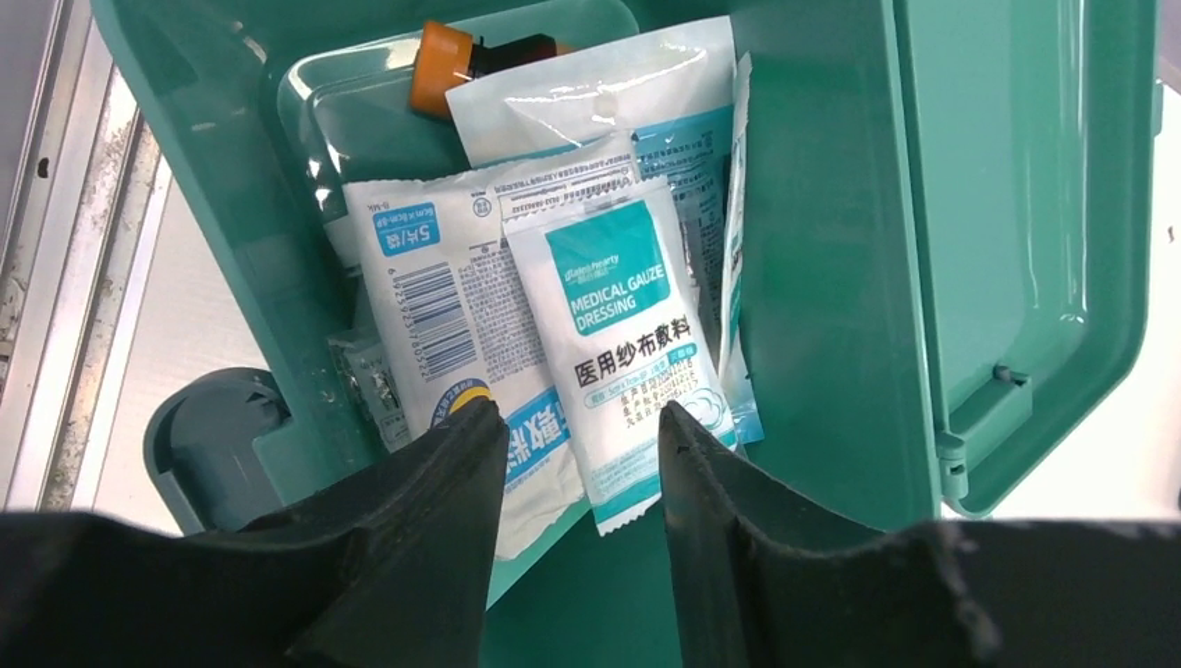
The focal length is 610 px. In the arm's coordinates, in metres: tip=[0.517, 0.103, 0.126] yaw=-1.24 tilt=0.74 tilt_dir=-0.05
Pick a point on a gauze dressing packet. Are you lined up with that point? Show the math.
Gauze dressing packet: pixel (627, 336)
Where the gripper would land if lowered straight down: (552, 378)
Gap right in the image ≈ 0.023 m
Gap up in the image ≈ 0.011 m
Image right, in the arm's axes = (cos(yaw), sin(yaw)) = (cos(-1.24), sin(-1.24)) = (0.325, -0.946)
Image up, in the arm's axes = (-sin(yaw), cos(yaw)) = (0.946, 0.325)
Move = gap right · image right + gap up · image up = 0.023 · (0.325, -0.946) + 0.011 · (0.946, 0.325) = (0.018, -0.018) m
New position = tip + move = (0.517, 0.103) + (0.018, -0.018) = (0.535, 0.085) m
Length of the move = √(0.018² + (-0.018)²) = 0.025 m
Lined up (within 0.02 m)? 0.025 ≥ 0.02, so no
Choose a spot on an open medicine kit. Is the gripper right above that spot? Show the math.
Open medicine kit: pixel (836, 279)
Where the gripper would land if lowered straight down: (552, 378)
Gap right in the image ≈ 0.082 m
Gap up in the image ≈ 0.028 m
Image right, in the arm's axes = (cos(yaw), sin(yaw)) = (cos(-1.24), sin(-1.24)) = (0.325, -0.946)
Image up, in the arm's axes = (-sin(yaw), cos(yaw)) = (0.946, 0.325)
Move = gap right · image right + gap up · image up = 0.082 · (0.325, -0.946) + 0.028 · (0.946, 0.325) = (0.053, -0.068) m
New position = tip + move = (0.517, 0.103) + (0.053, -0.068) = (0.570, 0.035) m
Length of the move = √(0.053² + (-0.068)²) = 0.086 m
Lined up (within 0.02 m)? 0.086 ≥ 0.02, so no
